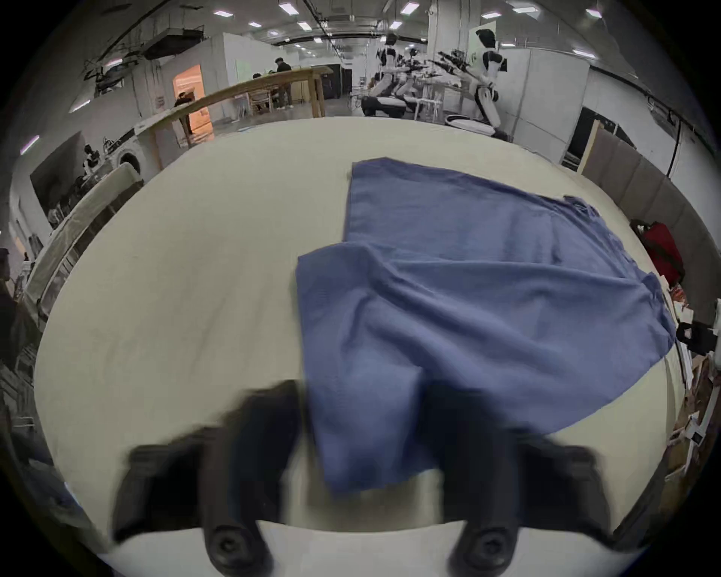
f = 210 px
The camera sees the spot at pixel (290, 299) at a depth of 15.1 centimetres.
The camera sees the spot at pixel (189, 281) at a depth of 16.2 centimetres.
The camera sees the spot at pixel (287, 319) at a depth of 14.0 centimetres.
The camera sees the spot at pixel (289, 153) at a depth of 35.8 centimetres.
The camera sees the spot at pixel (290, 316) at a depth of 14.2 centimetres.
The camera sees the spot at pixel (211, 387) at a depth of 10.8 centimetres.
